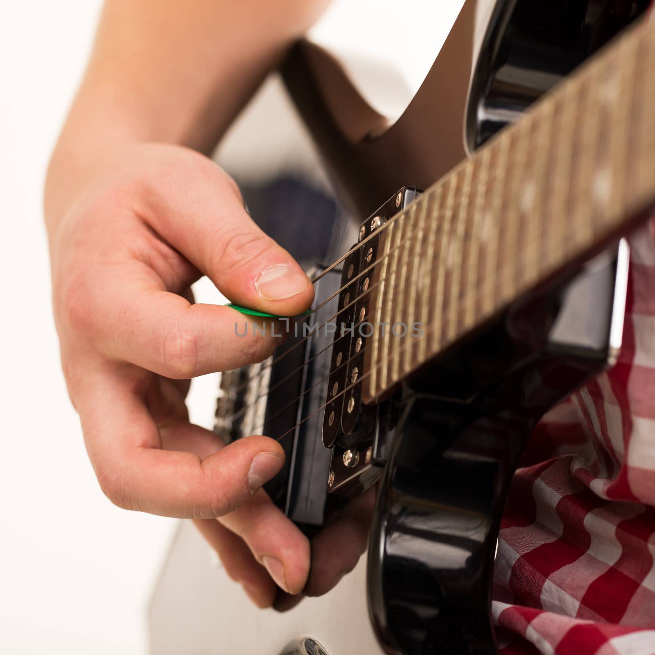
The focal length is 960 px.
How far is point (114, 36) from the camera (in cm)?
48.3
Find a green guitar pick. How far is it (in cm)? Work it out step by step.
Location: (257, 312)
Opposite edges: (225, 306), (308, 313)
Apparent span = √((308 - 225)² + (313 - 306)²) = 83 px
True span ≈ 2.8 cm
Depth = focal length × true span / apparent span = 960 × 2.8 / 83 = 32.4 cm
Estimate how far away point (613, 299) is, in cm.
23.5
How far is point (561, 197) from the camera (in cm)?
21.8
